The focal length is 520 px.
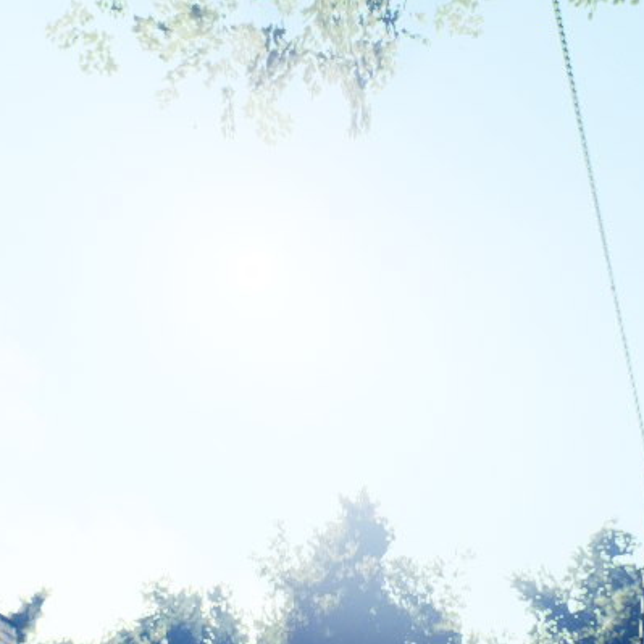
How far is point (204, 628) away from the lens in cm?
6345

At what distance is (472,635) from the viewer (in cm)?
2813

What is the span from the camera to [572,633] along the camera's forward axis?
43.0 meters

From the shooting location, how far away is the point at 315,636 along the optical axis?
90.5 ft

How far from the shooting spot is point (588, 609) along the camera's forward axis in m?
42.9

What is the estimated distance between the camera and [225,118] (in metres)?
10.5

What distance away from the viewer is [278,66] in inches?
557

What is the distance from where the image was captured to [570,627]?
139ft

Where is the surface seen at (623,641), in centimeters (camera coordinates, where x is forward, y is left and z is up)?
(3741, -2372, -2501)

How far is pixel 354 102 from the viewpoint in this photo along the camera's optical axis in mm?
14082
